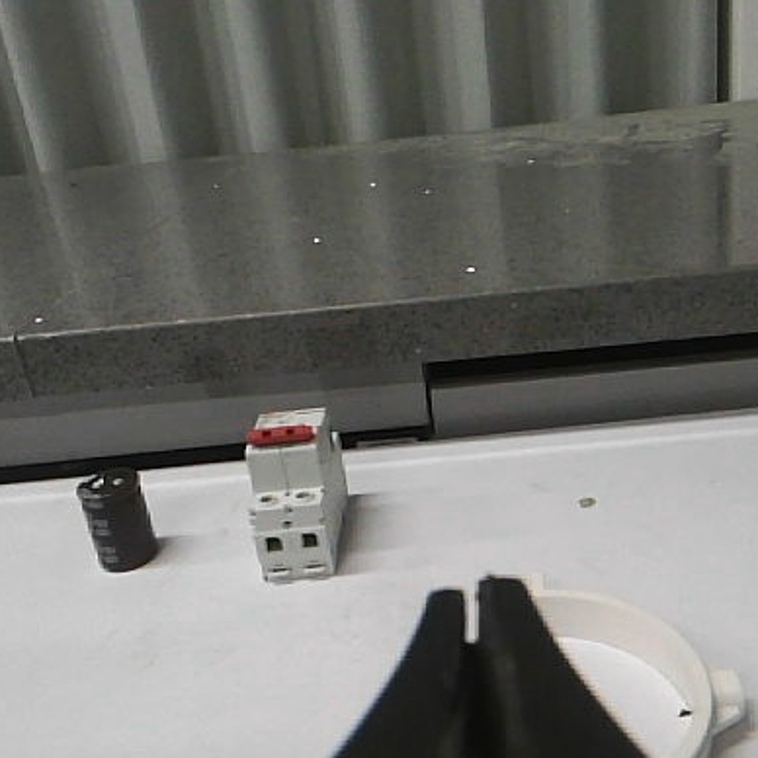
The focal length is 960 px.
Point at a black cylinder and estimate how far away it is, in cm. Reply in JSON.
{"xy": [116, 514], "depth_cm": 48.7}
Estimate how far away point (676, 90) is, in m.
1.08
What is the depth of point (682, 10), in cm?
103.9
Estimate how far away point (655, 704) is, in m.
0.38
